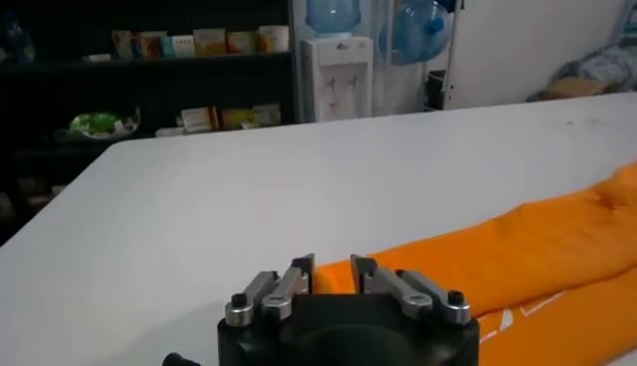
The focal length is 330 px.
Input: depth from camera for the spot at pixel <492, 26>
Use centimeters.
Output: 195.7
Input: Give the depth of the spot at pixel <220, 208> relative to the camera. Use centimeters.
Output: 39.7
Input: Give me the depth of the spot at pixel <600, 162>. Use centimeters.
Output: 46.4
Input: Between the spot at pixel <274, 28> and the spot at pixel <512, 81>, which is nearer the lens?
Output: spot at pixel <274, 28>
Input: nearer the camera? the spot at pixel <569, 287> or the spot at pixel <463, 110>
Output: spot at pixel <569, 287>
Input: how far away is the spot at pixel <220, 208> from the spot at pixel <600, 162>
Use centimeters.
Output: 53.1
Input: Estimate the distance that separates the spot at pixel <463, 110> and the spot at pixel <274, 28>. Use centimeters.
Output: 114.2
